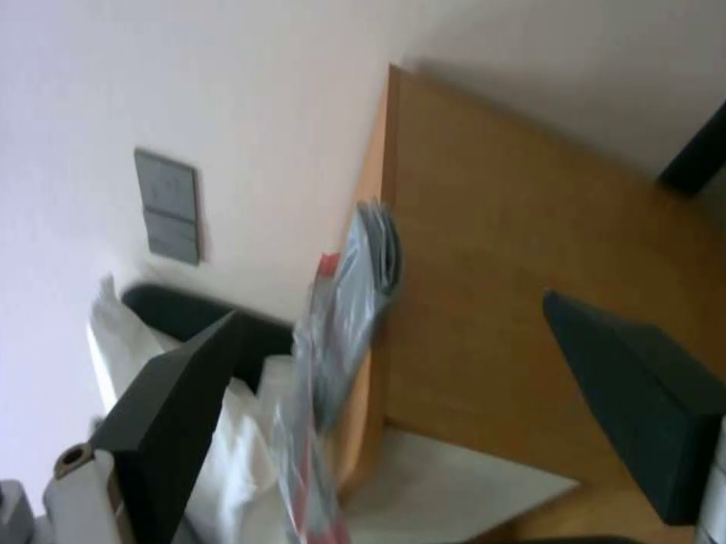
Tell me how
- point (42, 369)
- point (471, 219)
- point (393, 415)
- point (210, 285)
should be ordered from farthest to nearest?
point (42, 369) → point (210, 285) → point (471, 219) → point (393, 415)

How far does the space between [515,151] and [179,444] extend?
0.42 m

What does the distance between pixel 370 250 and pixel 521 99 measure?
0.33m

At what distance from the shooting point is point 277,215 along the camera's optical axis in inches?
23.93

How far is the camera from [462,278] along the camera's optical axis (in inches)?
11.90

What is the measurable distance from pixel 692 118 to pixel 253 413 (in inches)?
28.78

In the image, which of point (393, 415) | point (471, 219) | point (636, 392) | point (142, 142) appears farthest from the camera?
point (142, 142)

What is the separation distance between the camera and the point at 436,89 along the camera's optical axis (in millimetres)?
431

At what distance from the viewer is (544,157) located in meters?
0.43

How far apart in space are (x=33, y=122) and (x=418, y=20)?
556mm

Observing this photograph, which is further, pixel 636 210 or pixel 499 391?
pixel 636 210

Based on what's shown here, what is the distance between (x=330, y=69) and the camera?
45.5 centimetres

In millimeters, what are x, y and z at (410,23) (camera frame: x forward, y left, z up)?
(416, -53, 208)

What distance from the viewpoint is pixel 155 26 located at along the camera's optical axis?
442mm

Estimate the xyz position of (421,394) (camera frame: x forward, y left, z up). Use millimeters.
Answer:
(244, -38, -60)

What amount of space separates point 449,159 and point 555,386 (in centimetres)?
18.6

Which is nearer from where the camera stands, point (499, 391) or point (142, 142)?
point (499, 391)

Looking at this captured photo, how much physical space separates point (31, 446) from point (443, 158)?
1.43m

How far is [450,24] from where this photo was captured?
413mm

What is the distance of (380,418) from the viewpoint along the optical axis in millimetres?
227

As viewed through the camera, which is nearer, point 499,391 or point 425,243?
point 499,391

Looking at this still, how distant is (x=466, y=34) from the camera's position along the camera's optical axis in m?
0.42

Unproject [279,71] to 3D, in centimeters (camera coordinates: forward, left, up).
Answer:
(46.2, 10.3, 18.6)
